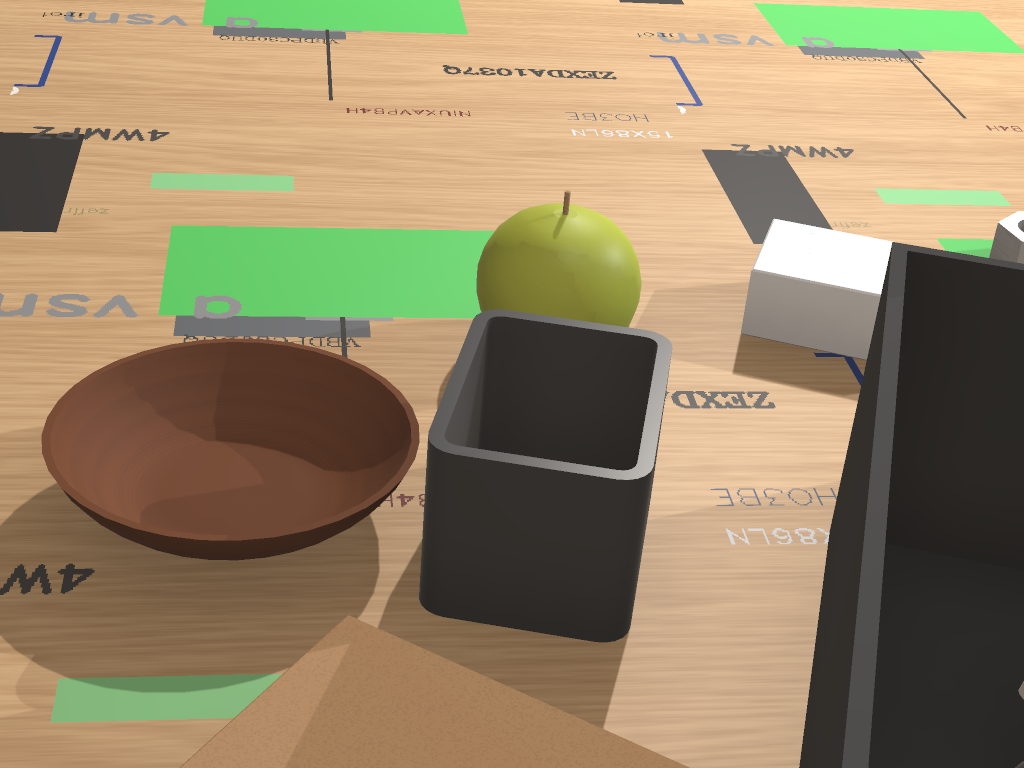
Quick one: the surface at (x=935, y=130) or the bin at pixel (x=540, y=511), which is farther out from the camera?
surface at (x=935, y=130)
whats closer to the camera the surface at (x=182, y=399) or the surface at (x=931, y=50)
surface at (x=182, y=399)
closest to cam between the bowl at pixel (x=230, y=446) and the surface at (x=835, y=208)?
bowl at pixel (x=230, y=446)
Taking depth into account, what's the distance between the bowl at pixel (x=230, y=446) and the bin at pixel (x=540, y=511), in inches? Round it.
6
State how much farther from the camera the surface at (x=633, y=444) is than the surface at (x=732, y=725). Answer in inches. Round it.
4
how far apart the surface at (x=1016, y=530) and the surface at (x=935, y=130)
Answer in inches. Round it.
18
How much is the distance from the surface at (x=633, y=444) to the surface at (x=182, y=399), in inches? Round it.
7
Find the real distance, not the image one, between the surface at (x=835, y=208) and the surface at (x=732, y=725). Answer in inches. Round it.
17
